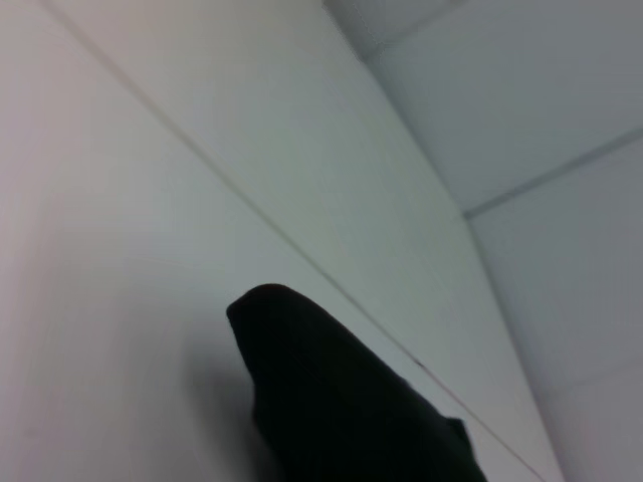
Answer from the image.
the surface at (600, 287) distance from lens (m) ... 0.941
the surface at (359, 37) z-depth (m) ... 0.945
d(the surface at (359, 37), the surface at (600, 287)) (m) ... 0.531
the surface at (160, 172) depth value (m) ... 0.286
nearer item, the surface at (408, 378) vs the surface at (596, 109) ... surface at (408, 378)
